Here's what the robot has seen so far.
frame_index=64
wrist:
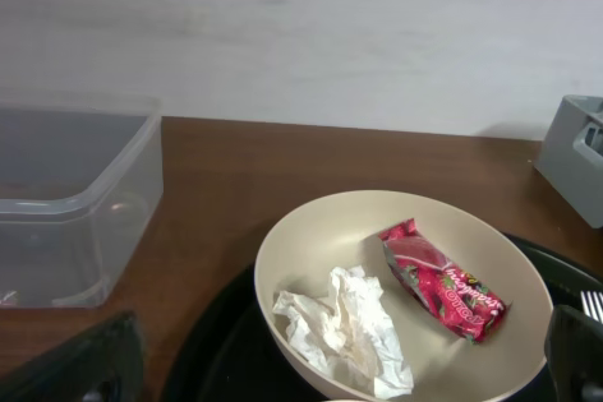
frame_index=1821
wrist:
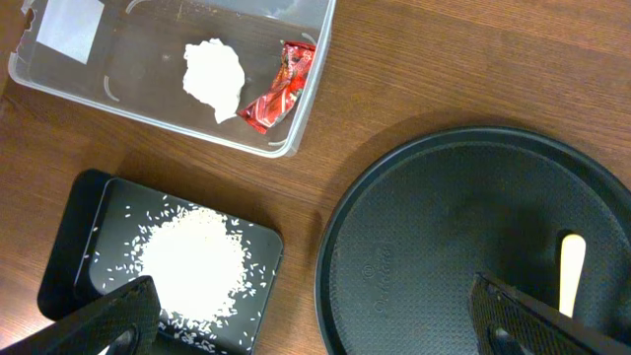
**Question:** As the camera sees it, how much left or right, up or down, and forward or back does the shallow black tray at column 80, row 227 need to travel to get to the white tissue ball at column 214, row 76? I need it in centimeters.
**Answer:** Right 17.8 cm, then up 18.6 cm, then back 1.8 cm.

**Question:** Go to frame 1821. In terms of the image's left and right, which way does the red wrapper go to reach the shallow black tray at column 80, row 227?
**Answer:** Left.

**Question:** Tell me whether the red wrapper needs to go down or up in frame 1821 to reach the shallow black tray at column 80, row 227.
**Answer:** Down.

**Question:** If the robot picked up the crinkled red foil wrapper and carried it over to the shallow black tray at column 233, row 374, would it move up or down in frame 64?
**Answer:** Down.

